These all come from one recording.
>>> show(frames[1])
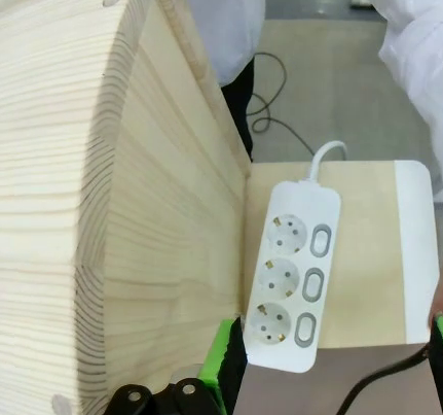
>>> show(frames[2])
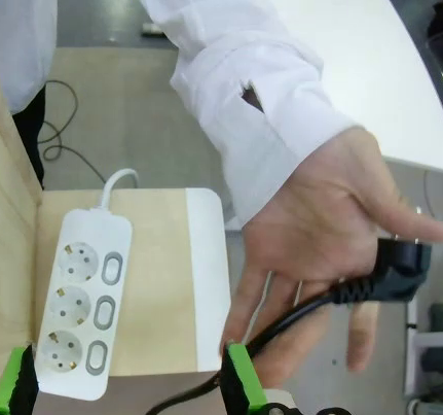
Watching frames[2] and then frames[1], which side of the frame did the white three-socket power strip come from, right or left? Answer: Left.
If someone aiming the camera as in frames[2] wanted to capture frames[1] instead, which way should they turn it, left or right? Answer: Left.
